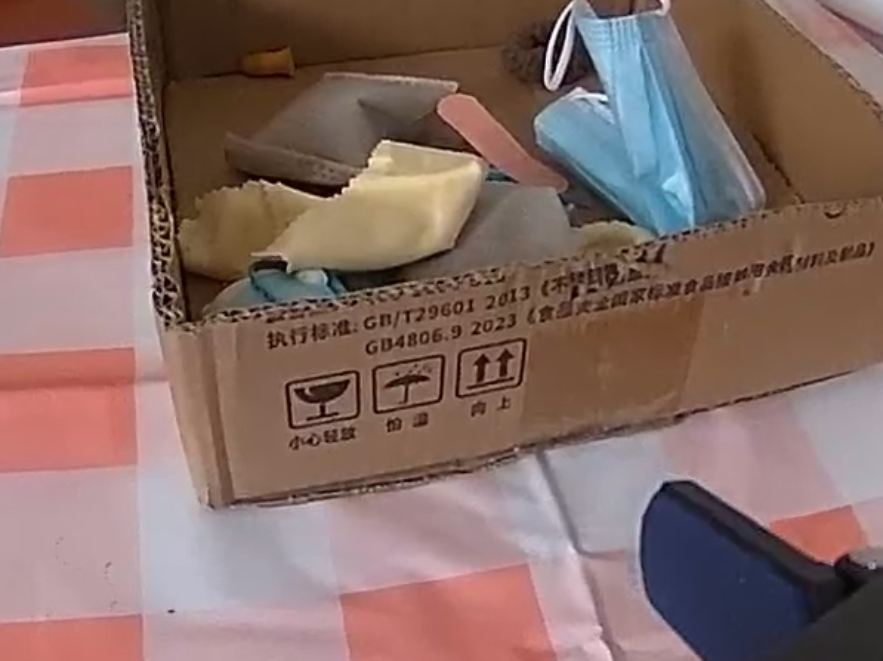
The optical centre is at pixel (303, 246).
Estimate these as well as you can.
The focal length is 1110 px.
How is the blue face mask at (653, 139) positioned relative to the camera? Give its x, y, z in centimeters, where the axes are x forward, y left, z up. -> (37.1, -13.0, 3.1)
